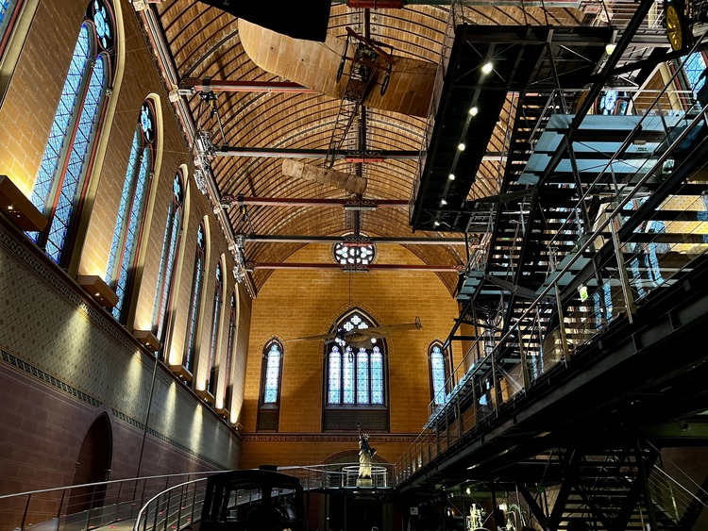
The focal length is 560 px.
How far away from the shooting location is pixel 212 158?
20750 millimetres

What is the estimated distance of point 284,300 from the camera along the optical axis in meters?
34.4

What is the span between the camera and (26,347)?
992 centimetres

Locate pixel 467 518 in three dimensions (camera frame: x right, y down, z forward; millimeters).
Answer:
(4609, 10251, 22578)

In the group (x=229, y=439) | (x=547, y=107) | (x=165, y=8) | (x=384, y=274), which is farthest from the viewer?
(x=384, y=274)

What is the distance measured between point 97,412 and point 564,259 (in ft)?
35.3

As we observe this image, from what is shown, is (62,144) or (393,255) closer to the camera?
(62,144)

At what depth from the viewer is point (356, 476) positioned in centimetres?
2719

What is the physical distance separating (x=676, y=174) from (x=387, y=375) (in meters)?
26.4

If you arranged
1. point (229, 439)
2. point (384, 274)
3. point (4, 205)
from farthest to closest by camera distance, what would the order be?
1. point (384, 274)
2. point (229, 439)
3. point (4, 205)

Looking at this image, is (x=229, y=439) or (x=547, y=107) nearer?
(x=547, y=107)

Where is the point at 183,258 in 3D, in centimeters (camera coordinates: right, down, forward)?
(-610, -24, 1994)

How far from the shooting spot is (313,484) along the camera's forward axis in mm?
24062

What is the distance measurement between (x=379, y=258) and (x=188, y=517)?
995 inches

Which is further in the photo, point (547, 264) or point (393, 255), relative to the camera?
point (393, 255)

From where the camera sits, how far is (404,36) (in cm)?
1986

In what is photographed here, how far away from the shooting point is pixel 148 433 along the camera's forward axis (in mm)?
16375

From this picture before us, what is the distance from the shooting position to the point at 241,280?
94.4 feet

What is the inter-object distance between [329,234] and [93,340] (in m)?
25.0

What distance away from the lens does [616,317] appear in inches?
237

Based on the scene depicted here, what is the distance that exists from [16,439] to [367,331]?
17.5 m

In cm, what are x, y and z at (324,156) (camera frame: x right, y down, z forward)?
(-113, -417, 2122)

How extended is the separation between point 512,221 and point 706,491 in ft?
25.9
